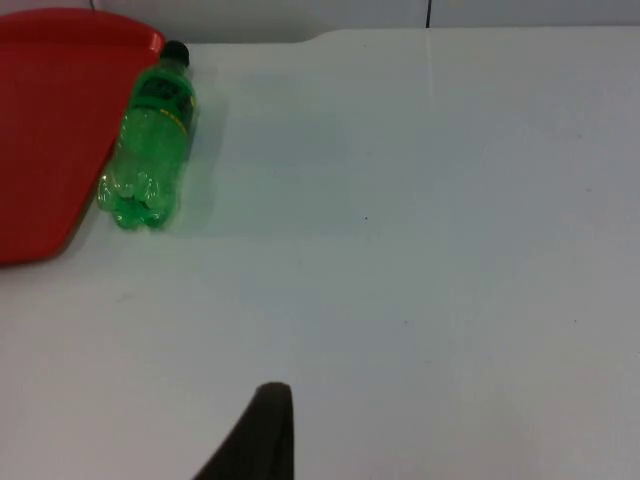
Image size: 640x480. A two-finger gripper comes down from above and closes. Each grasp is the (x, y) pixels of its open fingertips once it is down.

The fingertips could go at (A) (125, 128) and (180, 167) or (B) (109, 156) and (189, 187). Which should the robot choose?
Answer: B

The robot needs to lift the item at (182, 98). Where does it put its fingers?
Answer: [[110, 142], [195, 149]]

